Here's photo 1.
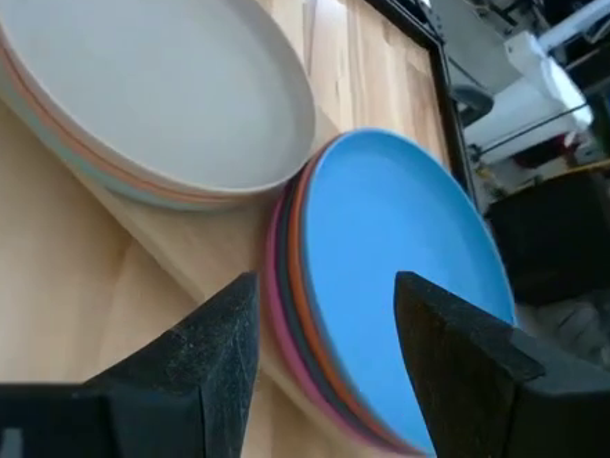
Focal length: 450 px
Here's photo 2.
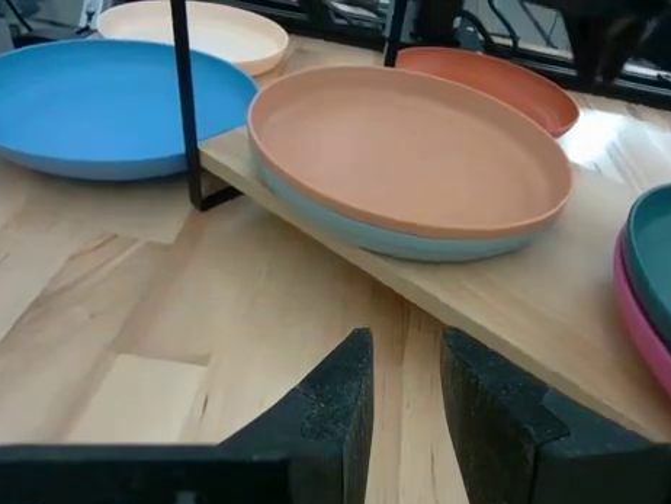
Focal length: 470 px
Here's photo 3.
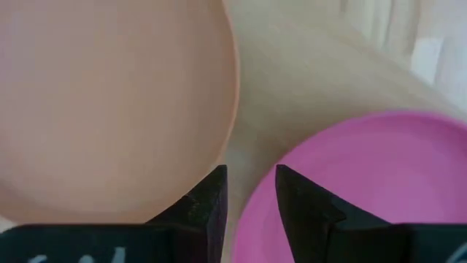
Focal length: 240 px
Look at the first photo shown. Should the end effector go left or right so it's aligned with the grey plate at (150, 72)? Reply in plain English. Going by the photo, left.
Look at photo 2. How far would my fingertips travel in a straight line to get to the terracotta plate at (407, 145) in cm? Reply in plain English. I estimate 21.4 cm.
